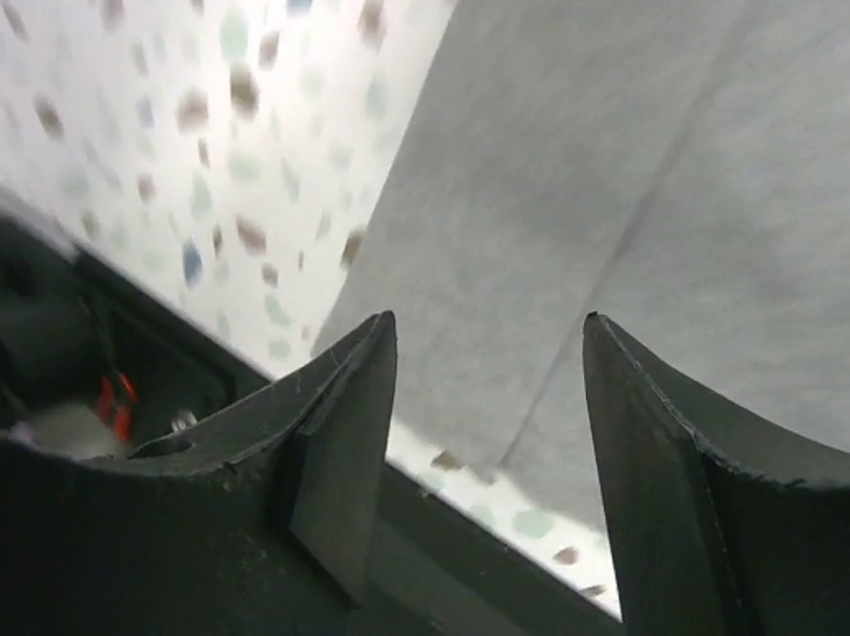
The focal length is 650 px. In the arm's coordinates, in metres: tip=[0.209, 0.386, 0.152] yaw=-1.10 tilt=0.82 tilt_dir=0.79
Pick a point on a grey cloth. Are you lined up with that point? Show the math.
Grey cloth: at (708, 123)
Where the gripper would land if lowered straight down: (593, 260)
Gap right in the image ≈ 0.045 m
Gap up in the image ≈ 0.058 m
Image right, in the arm's axes = (cos(yaw), sin(yaw)) = (cos(-1.10), sin(-1.10)) = (0.454, -0.891)
Image up, in the arm's axes = (-sin(yaw), cos(yaw)) = (0.891, 0.454)
Move = gap right × image right + gap up × image up = 0.045 × (0.454, -0.891) + 0.058 × (0.891, 0.454) = (0.072, -0.014) m
Goal = tip + move = (0.209, 0.386) + (0.072, -0.014) = (0.281, 0.372) m
Distance to move = √(0.072² + (-0.014)²) = 0.073 m
Lined up (within 0.02 m)? 0.073 ≥ 0.02, so no
